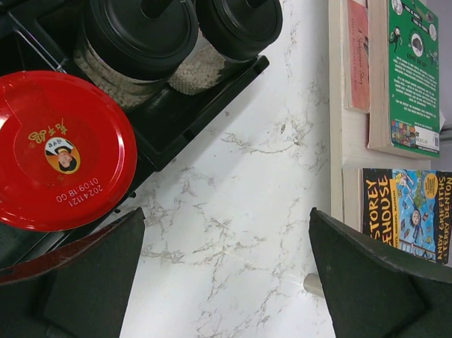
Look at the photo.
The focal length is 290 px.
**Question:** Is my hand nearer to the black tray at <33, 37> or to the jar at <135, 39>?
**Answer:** the jar

